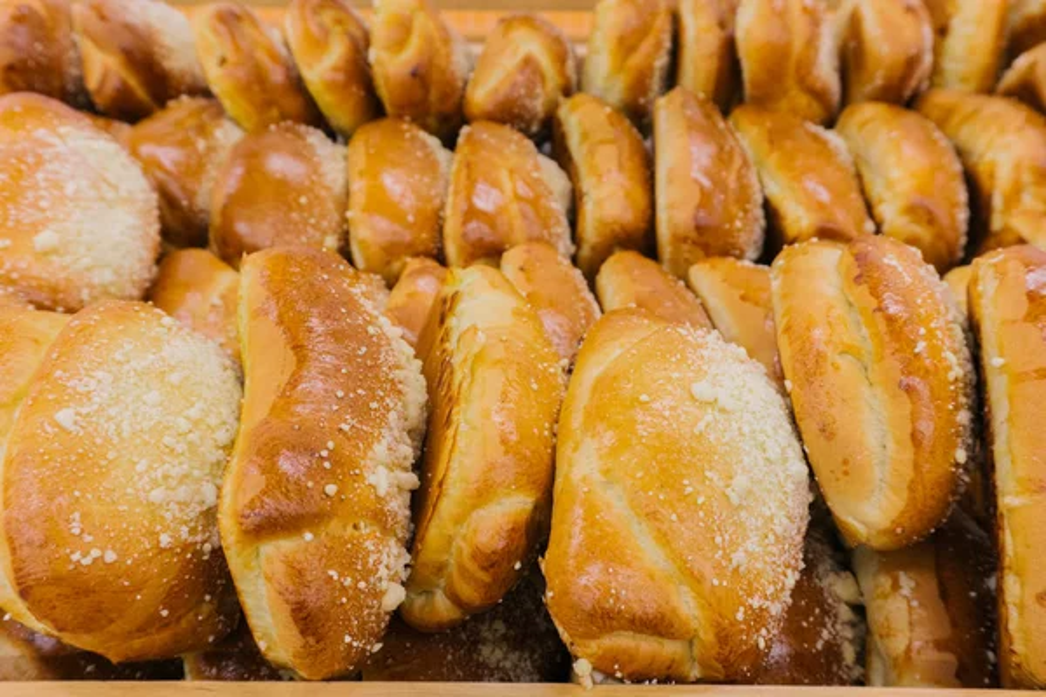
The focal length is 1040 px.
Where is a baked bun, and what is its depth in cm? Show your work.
Position in the image: (321, 464)
Opposite edges: (318, 251), (321, 676)
Size in the image = √((321 - 318)² + (676 - 251)²) = 425 px
Actual size ≈ 12.0 cm
Distance from the camera = focal length × actual size / size in the image = 1040 × 12.0 / 425 = 29.4 cm
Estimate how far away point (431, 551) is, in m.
0.31
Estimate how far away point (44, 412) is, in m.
0.29
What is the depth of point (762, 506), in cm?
30.5
